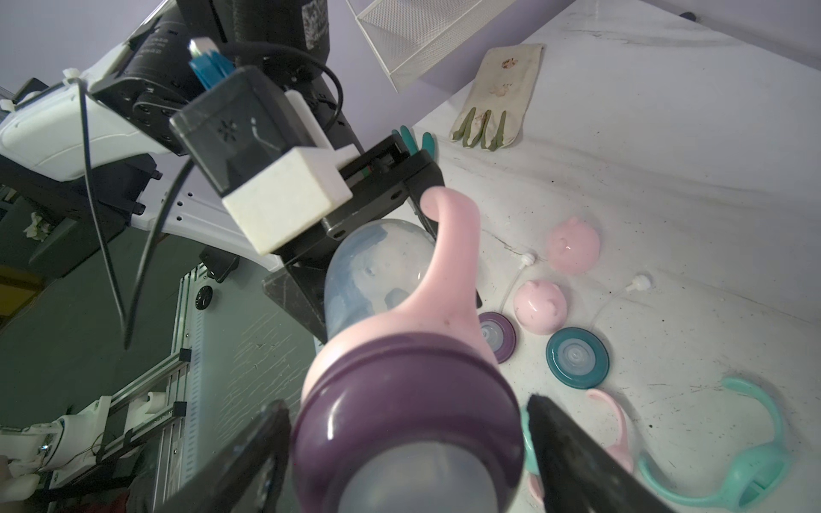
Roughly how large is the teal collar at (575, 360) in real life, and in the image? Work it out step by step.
True size ~ 6.7 cm
Opposite edges: (564, 384), (590, 332)
Apparent size = sqrt((590 - 564)**2 + (384 - 332)**2) = 58 px
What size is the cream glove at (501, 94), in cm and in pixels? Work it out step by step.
True size ~ 23.6 cm
Opposite edges: (478, 144), (525, 44)
Apparent size = sqrt((525 - 478)**2 + (144 - 44)**2) = 110 px
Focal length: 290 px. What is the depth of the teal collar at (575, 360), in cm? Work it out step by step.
Distance from the camera = focal length * true size / apparent size = 290 * 6.7 / 58 = 33.5 cm
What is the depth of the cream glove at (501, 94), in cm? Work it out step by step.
Distance from the camera = focal length * true size / apparent size = 290 * 23.6 / 110 = 62.2 cm
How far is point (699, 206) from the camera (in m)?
0.373
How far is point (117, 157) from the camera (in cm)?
25.5
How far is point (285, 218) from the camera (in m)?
0.084
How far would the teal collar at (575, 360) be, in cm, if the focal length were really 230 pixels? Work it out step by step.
Distance from the camera = focal length * true size / apparent size = 230 * 6.7 / 58 = 26.6 cm
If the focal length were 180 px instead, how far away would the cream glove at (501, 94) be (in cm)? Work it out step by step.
Distance from the camera = focal length * true size / apparent size = 180 * 23.6 / 110 = 38.6 cm
